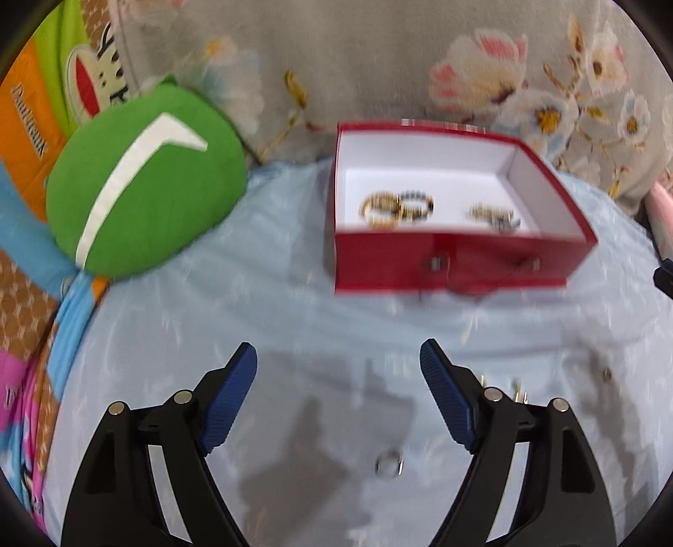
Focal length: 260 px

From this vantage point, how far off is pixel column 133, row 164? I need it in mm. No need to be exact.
255
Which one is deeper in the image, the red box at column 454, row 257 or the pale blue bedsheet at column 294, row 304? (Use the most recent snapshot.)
pale blue bedsheet
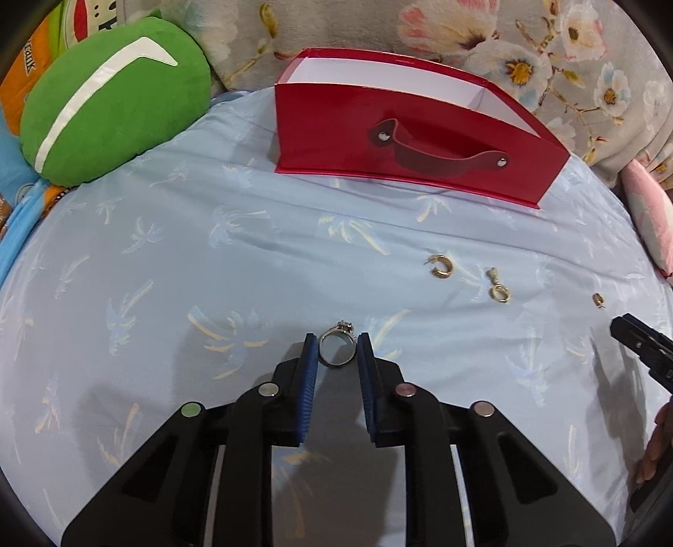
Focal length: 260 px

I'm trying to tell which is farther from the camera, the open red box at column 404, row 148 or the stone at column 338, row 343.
open red box
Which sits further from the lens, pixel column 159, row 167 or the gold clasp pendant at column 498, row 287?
pixel column 159, row 167
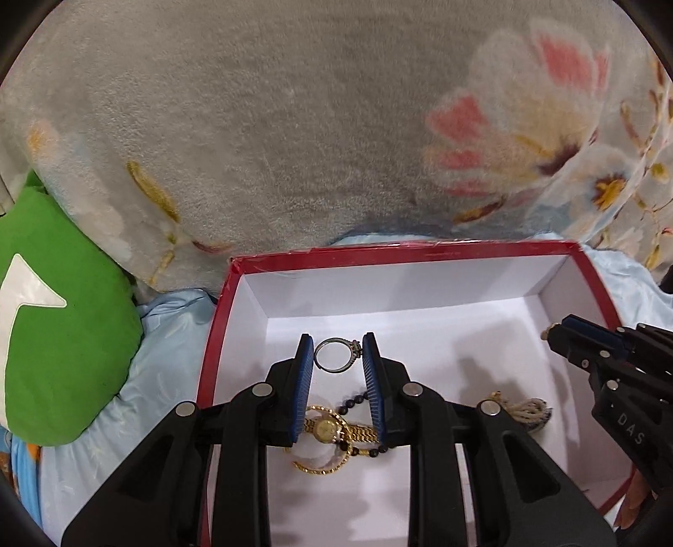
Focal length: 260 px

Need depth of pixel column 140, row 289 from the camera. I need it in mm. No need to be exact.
263
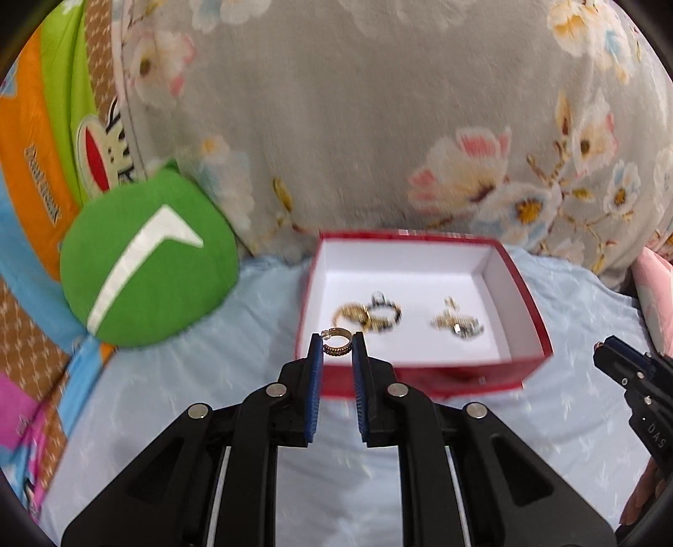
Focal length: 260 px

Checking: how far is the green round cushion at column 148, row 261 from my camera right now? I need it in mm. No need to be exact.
338
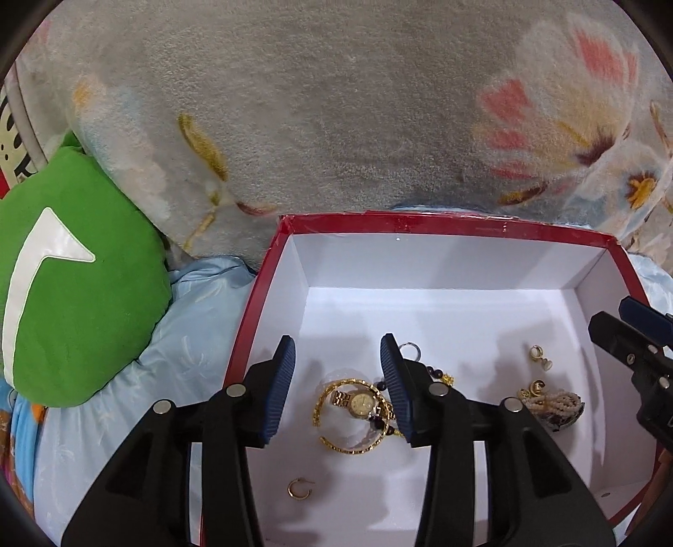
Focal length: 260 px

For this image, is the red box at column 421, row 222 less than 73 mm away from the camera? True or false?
False.
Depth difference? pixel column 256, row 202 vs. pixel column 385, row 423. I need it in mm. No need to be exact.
62
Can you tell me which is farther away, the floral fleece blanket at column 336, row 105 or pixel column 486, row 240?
pixel column 486, row 240
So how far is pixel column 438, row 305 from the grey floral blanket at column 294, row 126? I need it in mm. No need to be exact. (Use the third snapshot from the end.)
206
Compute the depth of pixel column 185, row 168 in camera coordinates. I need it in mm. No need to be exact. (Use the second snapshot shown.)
235
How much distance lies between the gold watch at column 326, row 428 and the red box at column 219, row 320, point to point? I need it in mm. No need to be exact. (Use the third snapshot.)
114
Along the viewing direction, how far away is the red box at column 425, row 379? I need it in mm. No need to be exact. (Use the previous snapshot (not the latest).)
264
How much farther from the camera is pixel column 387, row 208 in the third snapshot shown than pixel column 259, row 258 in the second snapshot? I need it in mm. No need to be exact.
59
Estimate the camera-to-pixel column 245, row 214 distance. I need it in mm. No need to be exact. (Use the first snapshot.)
371
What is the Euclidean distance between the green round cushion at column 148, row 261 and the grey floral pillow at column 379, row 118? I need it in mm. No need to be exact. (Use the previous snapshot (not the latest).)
423
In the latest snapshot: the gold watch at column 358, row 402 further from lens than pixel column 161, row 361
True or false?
False.
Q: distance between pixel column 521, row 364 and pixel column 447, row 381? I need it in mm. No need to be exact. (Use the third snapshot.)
85
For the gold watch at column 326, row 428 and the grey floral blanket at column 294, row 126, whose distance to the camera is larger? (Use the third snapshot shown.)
gold watch
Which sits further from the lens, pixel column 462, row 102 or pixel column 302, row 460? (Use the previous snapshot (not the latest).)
pixel column 462, row 102
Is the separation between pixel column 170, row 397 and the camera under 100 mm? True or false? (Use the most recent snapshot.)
False.
